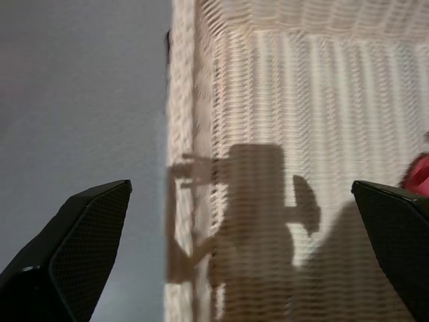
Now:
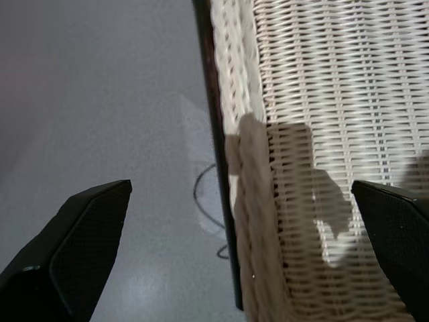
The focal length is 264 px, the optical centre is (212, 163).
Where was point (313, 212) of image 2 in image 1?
[245, 242]
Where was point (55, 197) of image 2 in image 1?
[16, 199]
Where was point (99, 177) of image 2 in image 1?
[65, 184]
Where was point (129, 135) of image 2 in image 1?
[101, 146]
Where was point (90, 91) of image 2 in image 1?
[67, 97]
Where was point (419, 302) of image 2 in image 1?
on the gripper
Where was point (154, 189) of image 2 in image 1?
hidden
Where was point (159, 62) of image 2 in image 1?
[139, 79]
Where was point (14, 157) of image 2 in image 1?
out of view
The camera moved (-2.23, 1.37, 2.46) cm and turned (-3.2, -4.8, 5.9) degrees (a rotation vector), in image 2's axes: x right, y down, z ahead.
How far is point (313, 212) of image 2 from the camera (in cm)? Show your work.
Match in image 1: (245, 242)
Lens distortion: small
Without the rotation = (245, 242) rotated by (3.2, 4.8, -5.9) degrees = (274, 222)
Parallax in x = 274 - 313 = -39 px
Pixels from centre = 274 - 212 = 62 px
Depth = (focal length * move right - pixels from centre * move ahead) / parallax = (264 * (-2.23) - 62 * 2.46) / (-39) = (-588.72 - 152.52) / (-39) = -741.24 / (-39) = 19.0 cm
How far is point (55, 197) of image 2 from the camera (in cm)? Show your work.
Match in image 1: (16, 199)
Lens distortion: small
Without the rotation = (16, 199) rotated by (3.2, 4.8, -5.9) degrees = (53, 200)
Parallax in y = 200 - 197 = 3 px, too small to triangulate
Depth: about 65.7 cm
